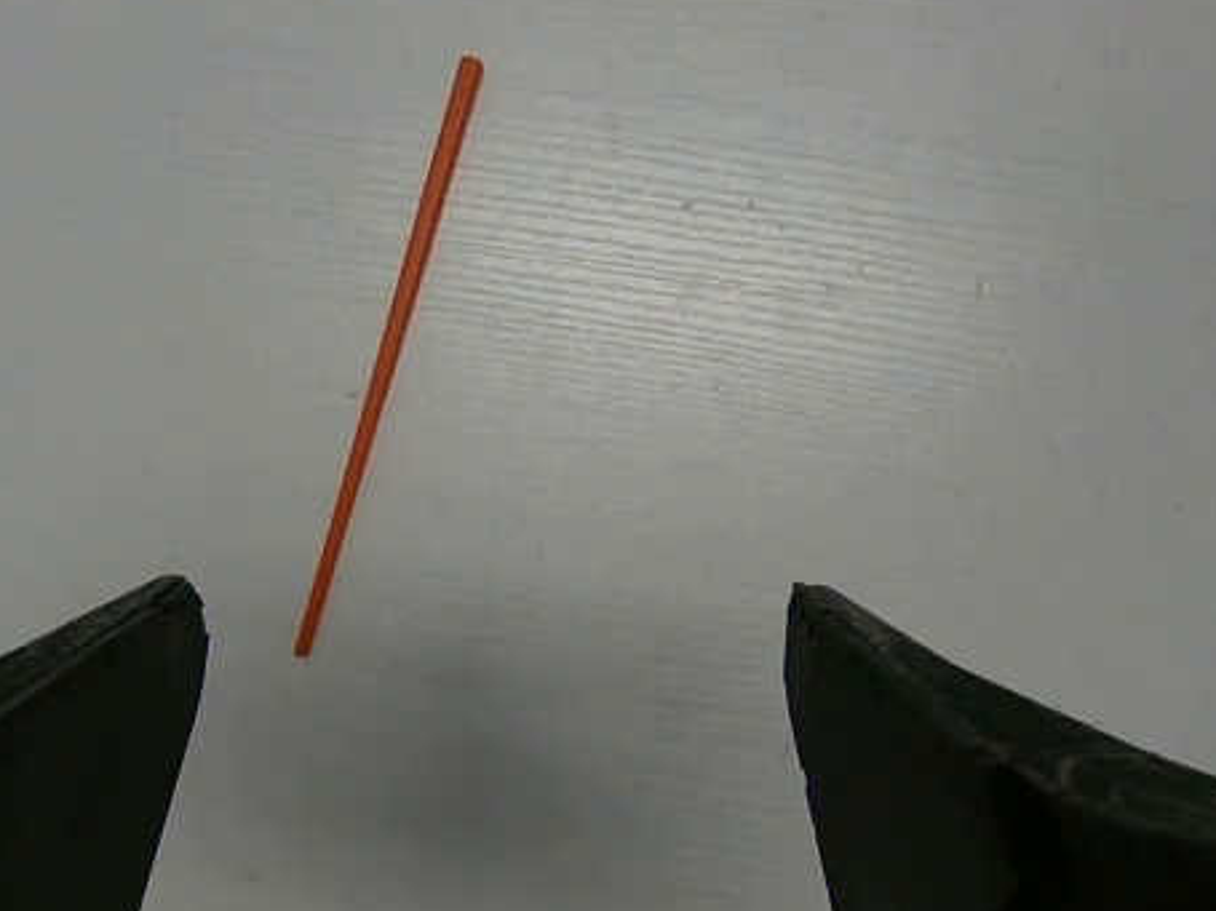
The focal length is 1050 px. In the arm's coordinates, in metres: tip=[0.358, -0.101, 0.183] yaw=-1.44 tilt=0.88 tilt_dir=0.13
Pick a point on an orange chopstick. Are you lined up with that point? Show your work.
Orange chopstick: pixel (469, 81)
Where the gripper would land, going straight down: (517, 537)
Offset right in the image: about -0.015 m
Offset up in the image: about 0.136 m
Image right, in the arm's axes = (cos(yaw), sin(yaw)) = (cos(-1.44), sin(-1.44)) = (0.130, -0.991)
Image up, in the arm's axes = (-sin(yaw), cos(yaw)) = (0.991, 0.130)
Move = offset right * image right + offset up * image up = -0.015 * (0.130, -0.991) + 0.136 * (0.991, 0.130) = (0.133, 0.033) m
Goal = tip + move = (0.358, -0.101) + (0.133, 0.033) = (0.491, -0.068) m
Length of the move = sqrt(0.133^2 + 0.033^2) = 0.137 m
Lined up (within 0.02 m)? 0.137 >= 0.02, so no
